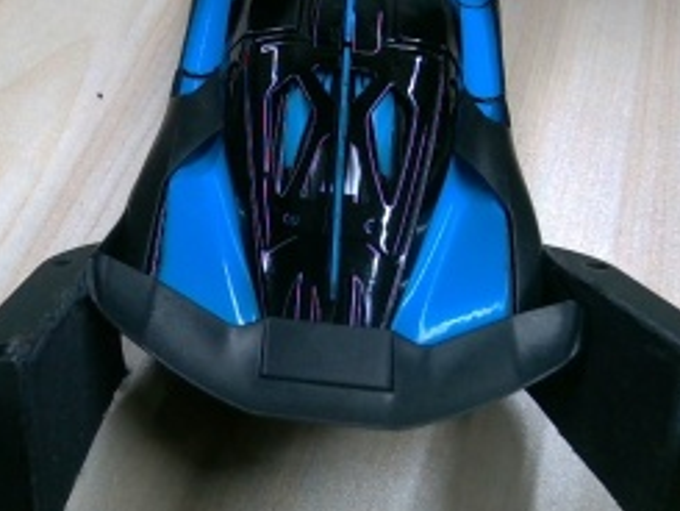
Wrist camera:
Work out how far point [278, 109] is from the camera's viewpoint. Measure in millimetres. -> 88 millimetres.
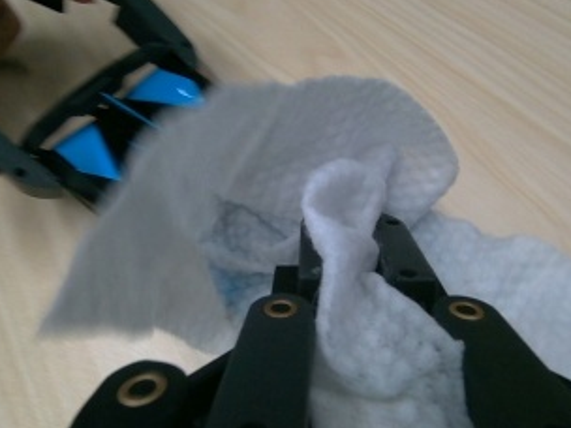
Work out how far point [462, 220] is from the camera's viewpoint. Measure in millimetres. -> 136 millimetres.
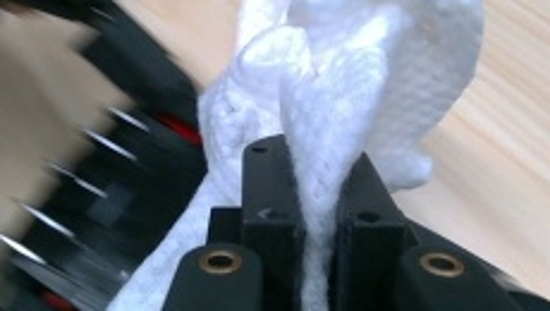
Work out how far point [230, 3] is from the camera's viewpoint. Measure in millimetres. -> 214 millimetres.
